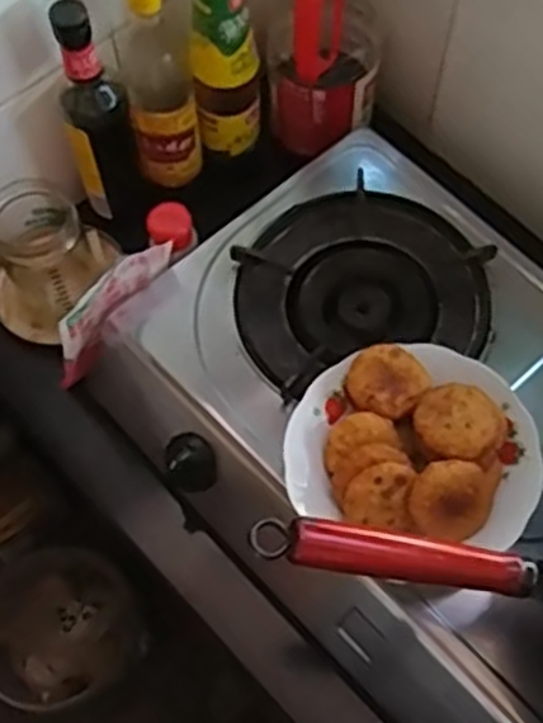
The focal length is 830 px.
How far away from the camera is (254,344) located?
74.4cm

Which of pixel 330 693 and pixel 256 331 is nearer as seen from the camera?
pixel 256 331

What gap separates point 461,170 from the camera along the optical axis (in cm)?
93.6

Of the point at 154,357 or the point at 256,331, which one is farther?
the point at 154,357

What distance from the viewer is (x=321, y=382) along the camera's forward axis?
2.225ft

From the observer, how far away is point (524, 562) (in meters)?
0.520

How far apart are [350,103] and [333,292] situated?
0.212 metres

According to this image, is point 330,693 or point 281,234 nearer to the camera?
point 281,234

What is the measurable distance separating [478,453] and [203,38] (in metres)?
0.452

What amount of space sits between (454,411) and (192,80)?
0.413m

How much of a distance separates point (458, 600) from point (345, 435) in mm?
214

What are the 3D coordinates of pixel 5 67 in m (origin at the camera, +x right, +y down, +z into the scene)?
(-0.224, -0.244, 0.762)

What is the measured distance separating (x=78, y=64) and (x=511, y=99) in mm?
428

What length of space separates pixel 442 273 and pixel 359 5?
266mm

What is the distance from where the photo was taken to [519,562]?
0.517 meters

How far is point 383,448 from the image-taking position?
2.074 feet

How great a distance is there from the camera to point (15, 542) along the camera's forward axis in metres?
1.241

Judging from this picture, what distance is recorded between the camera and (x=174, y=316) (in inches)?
32.16

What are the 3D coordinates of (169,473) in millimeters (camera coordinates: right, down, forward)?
(-86, 97, 705)

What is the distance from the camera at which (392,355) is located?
0.669 metres

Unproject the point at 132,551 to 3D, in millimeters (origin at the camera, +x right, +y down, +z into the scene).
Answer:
(-216, 297, 1278)
